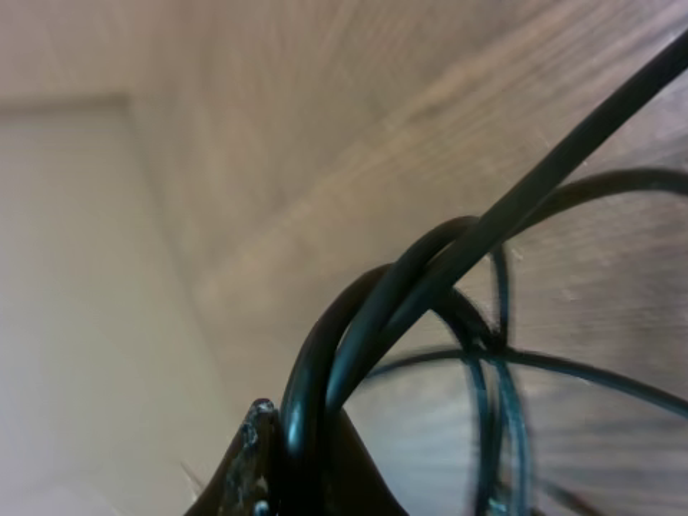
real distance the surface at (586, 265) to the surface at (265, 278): 339 mm
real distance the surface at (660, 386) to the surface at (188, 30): 491 mm
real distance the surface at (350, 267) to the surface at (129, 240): 660 mm
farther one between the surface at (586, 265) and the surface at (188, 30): The surface at (188, 30)
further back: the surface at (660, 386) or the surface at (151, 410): The surface at (151, 410)
